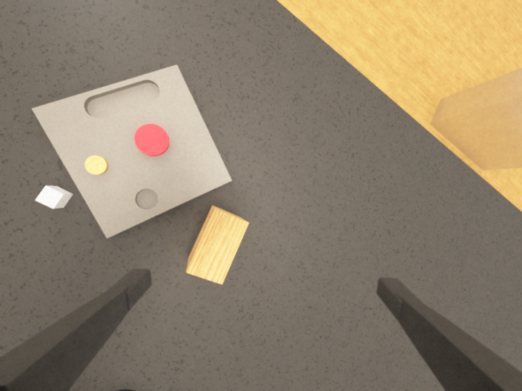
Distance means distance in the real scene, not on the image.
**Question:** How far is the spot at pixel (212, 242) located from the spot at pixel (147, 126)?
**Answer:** 206 mm.

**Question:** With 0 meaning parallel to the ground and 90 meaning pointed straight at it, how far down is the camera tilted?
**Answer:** 74°.

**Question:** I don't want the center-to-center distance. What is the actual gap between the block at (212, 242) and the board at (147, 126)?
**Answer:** 25 mm.

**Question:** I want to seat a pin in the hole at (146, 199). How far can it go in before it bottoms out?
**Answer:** 8 mm.

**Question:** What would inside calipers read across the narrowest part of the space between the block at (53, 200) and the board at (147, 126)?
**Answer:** 13 mm.

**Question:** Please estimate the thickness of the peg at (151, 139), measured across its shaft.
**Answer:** 49 mm.

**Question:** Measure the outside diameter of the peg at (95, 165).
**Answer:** 28 mm.

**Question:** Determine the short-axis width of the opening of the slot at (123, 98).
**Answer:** 33 mm.

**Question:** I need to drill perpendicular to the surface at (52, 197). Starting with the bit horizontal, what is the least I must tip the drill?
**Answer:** 90°.

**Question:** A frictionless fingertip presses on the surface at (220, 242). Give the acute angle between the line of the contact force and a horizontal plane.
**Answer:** 90°.

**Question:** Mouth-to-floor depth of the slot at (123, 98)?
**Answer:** 10 mm.

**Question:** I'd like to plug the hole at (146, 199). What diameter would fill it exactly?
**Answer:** 33 mm.

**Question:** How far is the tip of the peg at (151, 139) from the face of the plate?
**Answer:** 9 mm.

